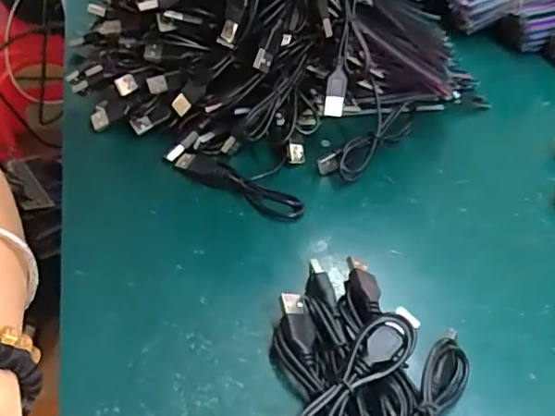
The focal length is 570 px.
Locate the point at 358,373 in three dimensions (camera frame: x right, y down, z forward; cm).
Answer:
(3.6, 7.3, 24.9)

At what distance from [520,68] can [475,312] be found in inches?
10.17

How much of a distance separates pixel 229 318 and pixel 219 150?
0.135 metres

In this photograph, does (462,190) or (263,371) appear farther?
(462,190)

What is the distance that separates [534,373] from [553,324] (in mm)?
38

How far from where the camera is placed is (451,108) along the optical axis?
430 millimetres

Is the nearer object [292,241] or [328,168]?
[292,241]

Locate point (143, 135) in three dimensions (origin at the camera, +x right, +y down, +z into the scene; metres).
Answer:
(-0.094, -0.051, 0.399)

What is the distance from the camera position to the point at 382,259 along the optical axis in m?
0.322

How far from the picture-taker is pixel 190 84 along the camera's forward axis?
1.252 feet

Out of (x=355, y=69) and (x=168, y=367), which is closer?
(x=168, y=367)

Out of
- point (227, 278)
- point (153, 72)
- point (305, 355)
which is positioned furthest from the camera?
point (153, 72)

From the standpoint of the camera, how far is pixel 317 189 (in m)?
0.367

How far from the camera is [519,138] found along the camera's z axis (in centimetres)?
40.2

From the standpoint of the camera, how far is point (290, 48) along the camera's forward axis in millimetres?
363

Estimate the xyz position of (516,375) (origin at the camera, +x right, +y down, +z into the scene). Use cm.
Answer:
(11.3, 7.9, 26.7)

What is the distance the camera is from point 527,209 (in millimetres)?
352

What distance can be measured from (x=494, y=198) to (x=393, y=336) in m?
0.142

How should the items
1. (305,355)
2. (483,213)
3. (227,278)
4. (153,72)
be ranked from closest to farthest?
(305,355), (227,278), (483,213), (153,72)

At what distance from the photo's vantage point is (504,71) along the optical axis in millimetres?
464

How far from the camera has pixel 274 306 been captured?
0.976 ft

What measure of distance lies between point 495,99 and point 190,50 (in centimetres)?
23.2

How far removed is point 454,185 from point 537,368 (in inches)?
5.24
